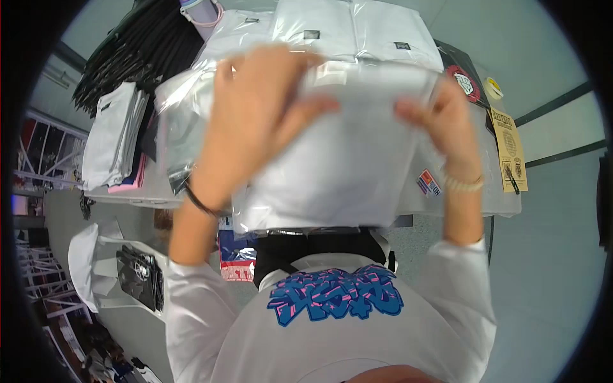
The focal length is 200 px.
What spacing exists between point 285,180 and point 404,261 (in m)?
1.059

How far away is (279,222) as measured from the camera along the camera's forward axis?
0.403 meters

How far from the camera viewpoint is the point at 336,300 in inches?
8.63

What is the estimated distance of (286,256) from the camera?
0.549 metres

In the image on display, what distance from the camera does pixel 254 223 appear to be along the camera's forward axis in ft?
1.313

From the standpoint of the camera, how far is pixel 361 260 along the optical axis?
47.7 cm

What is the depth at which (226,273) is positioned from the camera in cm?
99.1

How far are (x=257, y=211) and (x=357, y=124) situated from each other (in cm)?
29.7

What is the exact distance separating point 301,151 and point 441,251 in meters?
0.273

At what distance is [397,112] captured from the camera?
0.147 metres

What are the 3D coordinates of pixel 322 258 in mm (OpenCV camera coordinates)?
(25, 150, 496)

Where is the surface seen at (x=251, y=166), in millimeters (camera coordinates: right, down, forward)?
(-48, -27, 143)

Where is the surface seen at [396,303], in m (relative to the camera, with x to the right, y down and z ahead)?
(0.103, 0.126, 0.203)

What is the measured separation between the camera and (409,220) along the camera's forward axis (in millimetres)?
948

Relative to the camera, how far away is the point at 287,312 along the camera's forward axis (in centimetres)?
20.6
